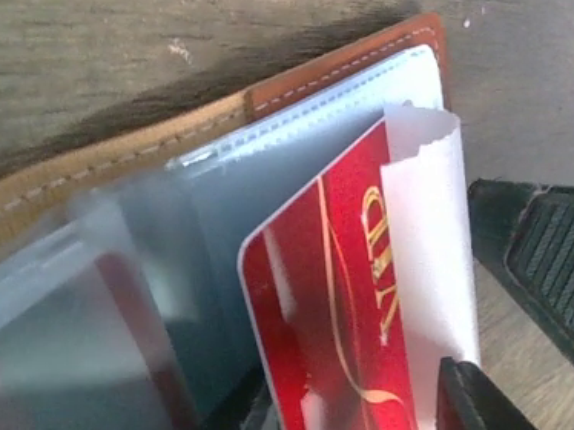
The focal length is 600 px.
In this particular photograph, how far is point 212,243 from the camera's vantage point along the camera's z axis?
0.288 feet

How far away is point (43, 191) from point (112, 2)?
25 mm

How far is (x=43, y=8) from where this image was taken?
72 mm

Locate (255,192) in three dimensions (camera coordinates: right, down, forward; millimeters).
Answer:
(-5, -3, 92)

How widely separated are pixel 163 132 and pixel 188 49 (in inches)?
0.51

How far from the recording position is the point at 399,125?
0.099 metres

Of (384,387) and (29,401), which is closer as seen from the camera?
(29,401)

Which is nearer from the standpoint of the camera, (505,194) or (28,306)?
(28,306)

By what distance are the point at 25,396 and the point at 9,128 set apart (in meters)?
0.030

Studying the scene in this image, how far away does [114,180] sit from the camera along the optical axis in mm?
80

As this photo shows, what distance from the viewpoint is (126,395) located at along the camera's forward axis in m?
0.079

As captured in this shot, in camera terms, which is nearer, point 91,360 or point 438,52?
point 91,360

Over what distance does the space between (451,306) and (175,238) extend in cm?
4.8

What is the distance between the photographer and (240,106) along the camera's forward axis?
0.092 m

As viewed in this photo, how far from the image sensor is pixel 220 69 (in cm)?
9.1

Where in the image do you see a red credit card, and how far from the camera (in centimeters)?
(332, 344), 9.4 centimeters

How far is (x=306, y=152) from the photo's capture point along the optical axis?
96 mm

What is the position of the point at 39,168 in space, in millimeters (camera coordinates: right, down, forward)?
(-29, -6, 74)
